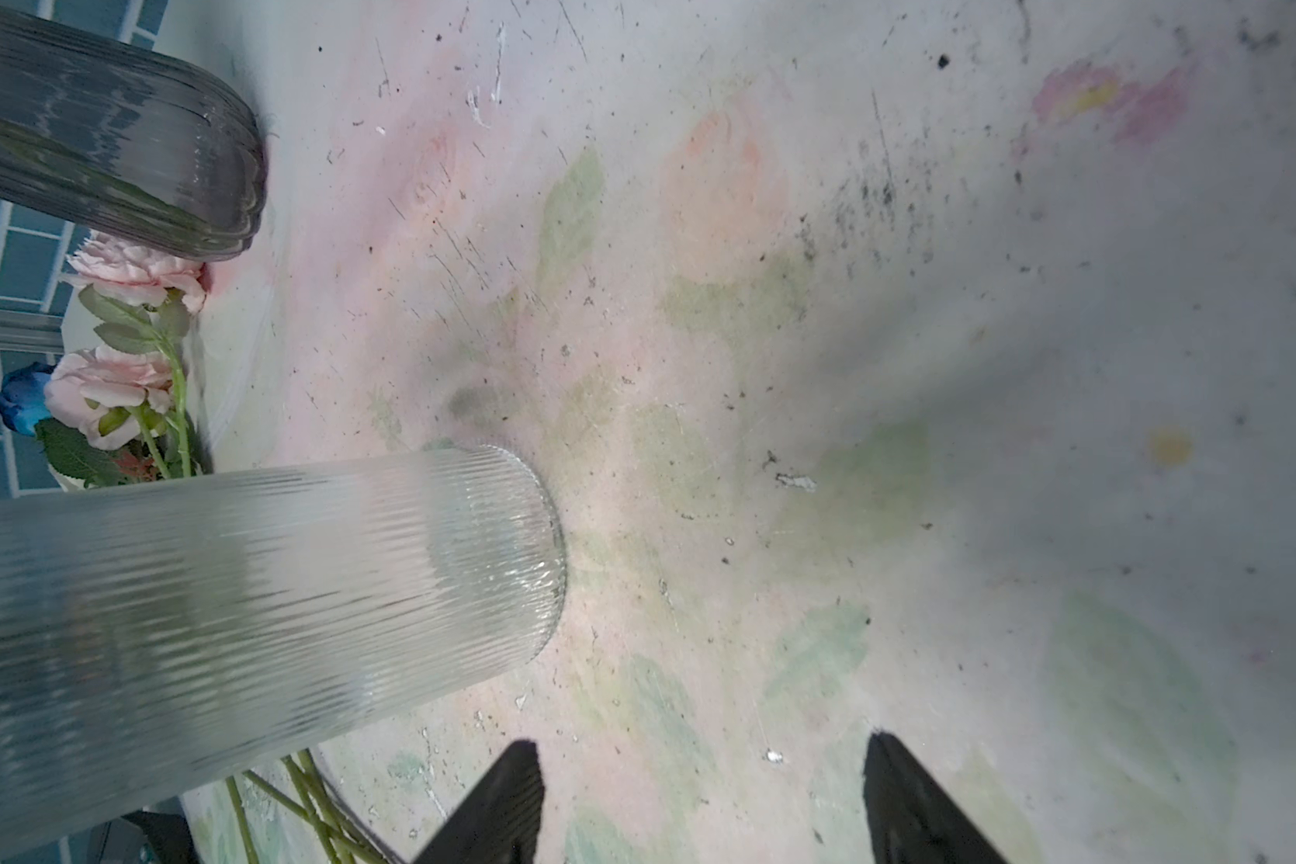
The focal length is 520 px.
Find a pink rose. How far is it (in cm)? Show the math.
Position in the image: (101, 379)
Edge pixels: (100, 449), (115, 350)
Size in pixels = √((115 - 100)² + (449 - 350)²) = 100 px
Actual size ≈ 7.3 cm
Depth = focal length × actual size / size in pixels = 520 × 7.3 / 100 = 38.0 cm
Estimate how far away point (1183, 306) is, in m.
0.11
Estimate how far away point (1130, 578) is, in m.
0.11
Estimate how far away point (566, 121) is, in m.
0.19
